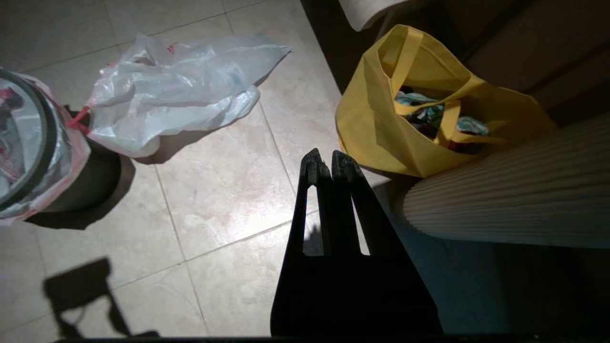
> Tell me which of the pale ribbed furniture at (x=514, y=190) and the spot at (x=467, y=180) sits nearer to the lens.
Pretty sure it's the pale ribbed furniture at (x=514, y=190).
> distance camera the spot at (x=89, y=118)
Roughly 0.562 meters from the viewpoint.
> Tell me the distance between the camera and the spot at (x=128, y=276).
Roughly 0.718 meters from the viewpoint.
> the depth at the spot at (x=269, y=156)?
About 0.789 meters.
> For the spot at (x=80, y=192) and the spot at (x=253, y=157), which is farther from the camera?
Probably the spot at (x=253, y=157).
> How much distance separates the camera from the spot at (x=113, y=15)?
Somewhere near 0.808 meters.
